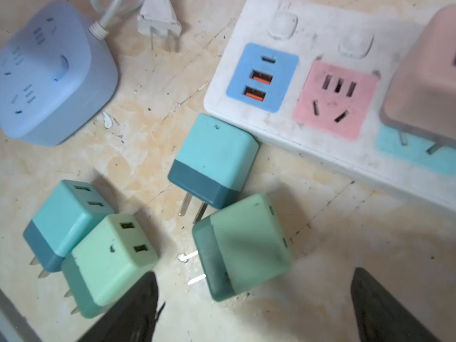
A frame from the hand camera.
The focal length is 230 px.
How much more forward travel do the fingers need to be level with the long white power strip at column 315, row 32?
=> approximately 0.084 meters
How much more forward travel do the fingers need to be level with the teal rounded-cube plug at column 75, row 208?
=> approximately 0.061 meters
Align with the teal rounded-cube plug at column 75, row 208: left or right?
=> left
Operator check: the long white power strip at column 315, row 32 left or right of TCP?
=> right
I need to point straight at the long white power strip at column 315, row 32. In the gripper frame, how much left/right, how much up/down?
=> right by 0.036 meters and up by 0.087 meters
